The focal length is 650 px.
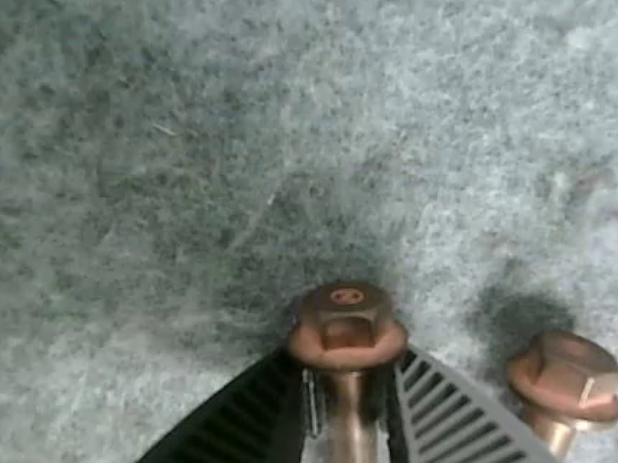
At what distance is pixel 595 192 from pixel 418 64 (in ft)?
0.144

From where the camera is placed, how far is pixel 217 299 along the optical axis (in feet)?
0.442

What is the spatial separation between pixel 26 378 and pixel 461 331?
0.091 m

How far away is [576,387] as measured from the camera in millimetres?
117

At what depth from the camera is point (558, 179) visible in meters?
0.126

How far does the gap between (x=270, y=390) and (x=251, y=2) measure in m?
0.069

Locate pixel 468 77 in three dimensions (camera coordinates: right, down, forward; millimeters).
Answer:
(30, -29, 122)

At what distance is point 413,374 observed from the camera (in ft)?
0.358

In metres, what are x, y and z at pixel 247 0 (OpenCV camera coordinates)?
(-0.011, -0.041, 0.120)

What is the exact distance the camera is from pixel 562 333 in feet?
0.416

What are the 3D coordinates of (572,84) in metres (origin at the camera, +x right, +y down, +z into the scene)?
(0.050, -0.028, 0.121)

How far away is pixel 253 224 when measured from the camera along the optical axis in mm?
131

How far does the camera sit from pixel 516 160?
4.94 inches

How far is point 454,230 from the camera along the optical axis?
0.427 ft

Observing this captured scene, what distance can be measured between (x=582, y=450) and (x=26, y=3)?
0.477 ft

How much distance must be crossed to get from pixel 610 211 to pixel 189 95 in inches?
3.36

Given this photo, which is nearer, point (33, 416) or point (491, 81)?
point (491, 81)

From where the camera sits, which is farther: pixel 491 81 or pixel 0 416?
pixel 0 416

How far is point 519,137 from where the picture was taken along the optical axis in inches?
4.90

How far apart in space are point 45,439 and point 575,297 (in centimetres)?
11.7
